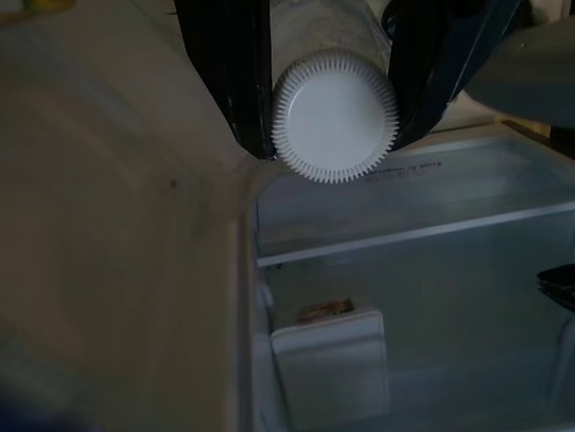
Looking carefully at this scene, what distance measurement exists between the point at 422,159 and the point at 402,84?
2.087ft

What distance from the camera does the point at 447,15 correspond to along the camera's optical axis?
0.220 ft

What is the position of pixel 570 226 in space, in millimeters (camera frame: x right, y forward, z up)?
(398, 585, -15)

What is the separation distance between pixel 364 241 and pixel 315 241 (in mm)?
59

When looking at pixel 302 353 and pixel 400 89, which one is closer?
pixel 400 89

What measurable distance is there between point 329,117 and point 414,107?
0.68 inches

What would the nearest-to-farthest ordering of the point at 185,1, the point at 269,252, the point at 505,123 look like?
1. the point at 185,1
2. the point at 269,252
3. the point at 505,123

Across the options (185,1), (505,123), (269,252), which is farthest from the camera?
(505,123)

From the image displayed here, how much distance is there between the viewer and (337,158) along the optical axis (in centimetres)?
9.0

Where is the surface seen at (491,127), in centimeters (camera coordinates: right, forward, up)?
(37.2, 75.7, 16.0)

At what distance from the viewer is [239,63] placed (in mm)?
72

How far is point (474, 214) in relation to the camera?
526 millimetres

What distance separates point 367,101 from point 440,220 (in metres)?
0.477

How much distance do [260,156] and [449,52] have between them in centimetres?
4.5

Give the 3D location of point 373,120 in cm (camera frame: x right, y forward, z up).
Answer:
(1.8, 8.6, 2.0)

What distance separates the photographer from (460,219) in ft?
1.709

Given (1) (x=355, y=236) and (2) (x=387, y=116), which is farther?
(1) (x=355, y=236)

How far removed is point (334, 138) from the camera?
88 millimetres

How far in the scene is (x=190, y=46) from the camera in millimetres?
71

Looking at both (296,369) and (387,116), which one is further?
(296,369)

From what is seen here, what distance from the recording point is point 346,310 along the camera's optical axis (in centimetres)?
52.6

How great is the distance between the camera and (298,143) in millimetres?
89

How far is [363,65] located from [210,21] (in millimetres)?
32
